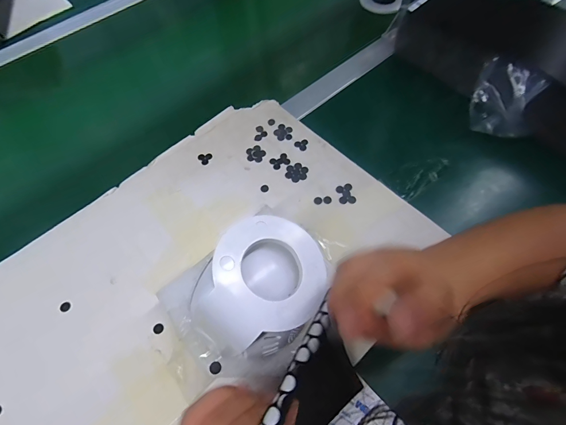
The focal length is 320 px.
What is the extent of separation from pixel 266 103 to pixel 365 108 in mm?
214

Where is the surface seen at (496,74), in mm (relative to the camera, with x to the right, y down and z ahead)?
(272, -176, 408)

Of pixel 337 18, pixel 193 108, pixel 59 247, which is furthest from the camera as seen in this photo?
pixel 337 18

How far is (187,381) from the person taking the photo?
308 mm

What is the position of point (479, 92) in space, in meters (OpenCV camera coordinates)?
(0.254, -0.155, 0.415)

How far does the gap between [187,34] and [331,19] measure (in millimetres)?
561

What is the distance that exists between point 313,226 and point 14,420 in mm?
347

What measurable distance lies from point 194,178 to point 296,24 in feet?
4.121

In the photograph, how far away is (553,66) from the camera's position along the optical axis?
57.8 centimetres

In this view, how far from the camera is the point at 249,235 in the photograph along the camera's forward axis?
0.787 feet

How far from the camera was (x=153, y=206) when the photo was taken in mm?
398

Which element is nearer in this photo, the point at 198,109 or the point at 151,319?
the point at 151,319

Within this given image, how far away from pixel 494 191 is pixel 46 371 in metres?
0.543

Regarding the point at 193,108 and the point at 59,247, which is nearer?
the point at 59,247

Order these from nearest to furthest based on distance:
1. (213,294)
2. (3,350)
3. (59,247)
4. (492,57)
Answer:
1. (213,294)
2. (3,350)
3. (59,247)
4. (492,57)

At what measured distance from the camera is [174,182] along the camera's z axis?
1.361ft

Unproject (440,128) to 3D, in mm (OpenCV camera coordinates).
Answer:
(249, -133, 509)

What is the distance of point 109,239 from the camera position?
0.377 metres

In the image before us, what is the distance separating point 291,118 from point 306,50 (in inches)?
46.90

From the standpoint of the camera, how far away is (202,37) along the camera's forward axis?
4.030 ft

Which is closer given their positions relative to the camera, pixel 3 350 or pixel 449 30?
pixel 3 350

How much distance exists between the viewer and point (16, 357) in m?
0.321

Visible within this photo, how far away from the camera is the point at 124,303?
346 mm
